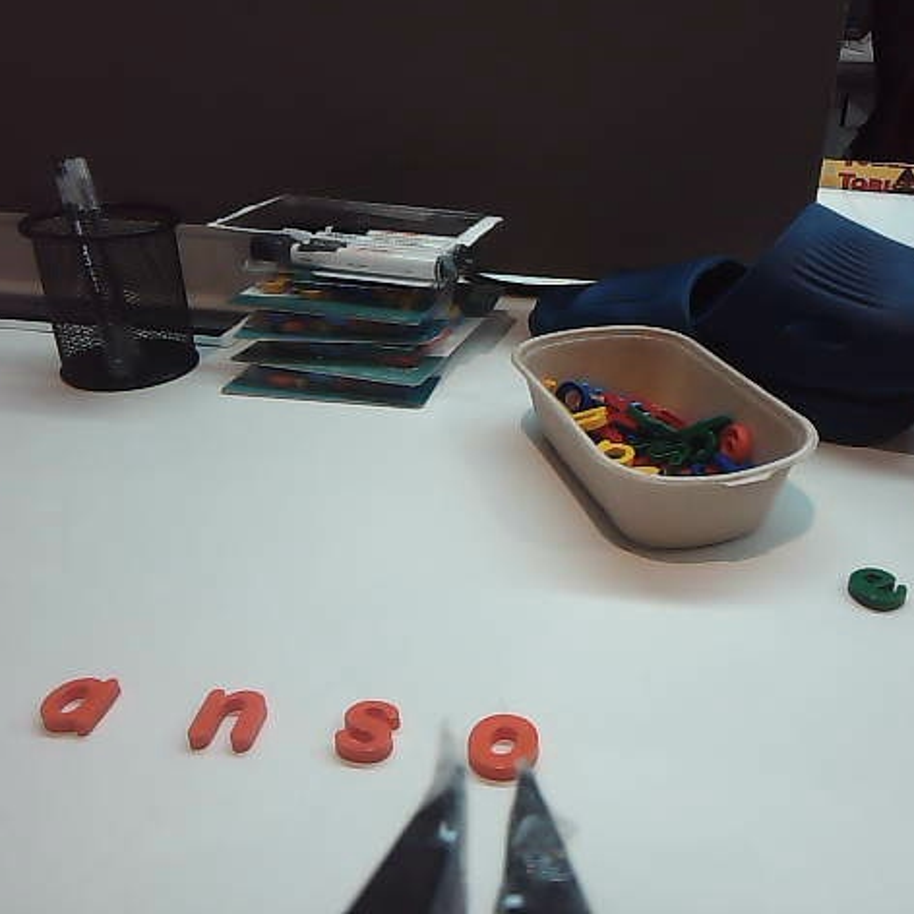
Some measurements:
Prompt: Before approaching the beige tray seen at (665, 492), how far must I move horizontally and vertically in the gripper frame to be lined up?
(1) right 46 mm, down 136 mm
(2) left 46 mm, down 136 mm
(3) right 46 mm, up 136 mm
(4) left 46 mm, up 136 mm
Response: (1)

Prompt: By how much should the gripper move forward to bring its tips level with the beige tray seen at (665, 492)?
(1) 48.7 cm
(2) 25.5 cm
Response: (2)

